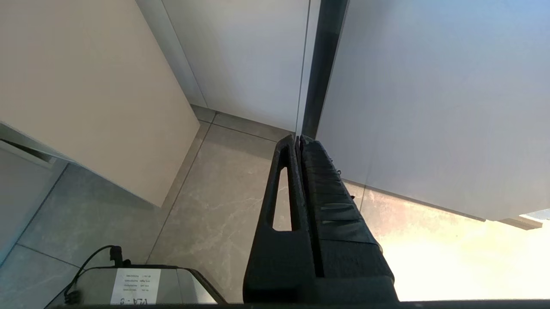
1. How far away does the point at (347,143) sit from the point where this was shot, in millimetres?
approximately 657 mm
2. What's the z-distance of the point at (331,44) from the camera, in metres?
approximately 0.432 m
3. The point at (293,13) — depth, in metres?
approximately 0.481 m
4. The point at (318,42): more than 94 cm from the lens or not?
no
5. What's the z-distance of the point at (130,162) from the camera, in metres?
approximately 0.629 m
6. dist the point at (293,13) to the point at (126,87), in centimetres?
approximately 35.3 cm
